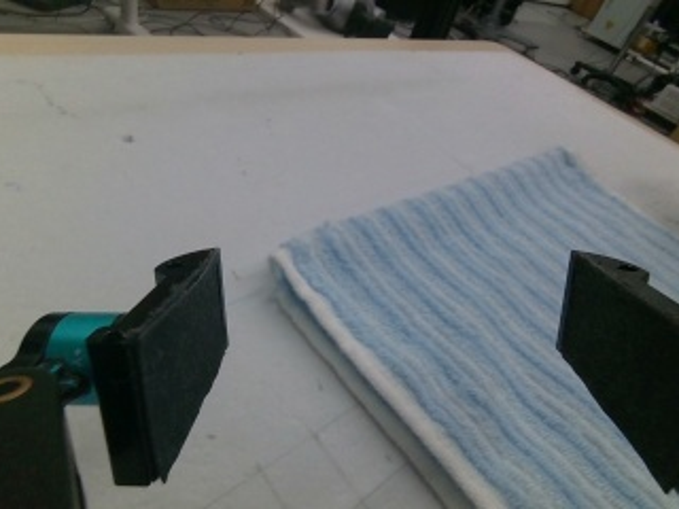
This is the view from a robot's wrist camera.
Depth to point [145, 60], please. Use m. Answer in a sentence. Seen from the camera, point [145, 60] lies at a depth of 0.298 meters.
Depth to point [571, 60], please. Use m. Answer in a sentence. Seen from the camera, point [571, 60] lies at a depth of 3.301 meters.
Depth to point [601, 213], please. Use m. Answer in a sentence. Seen from the camera, point [601, 213] lies at a depth of 0.315 meters.
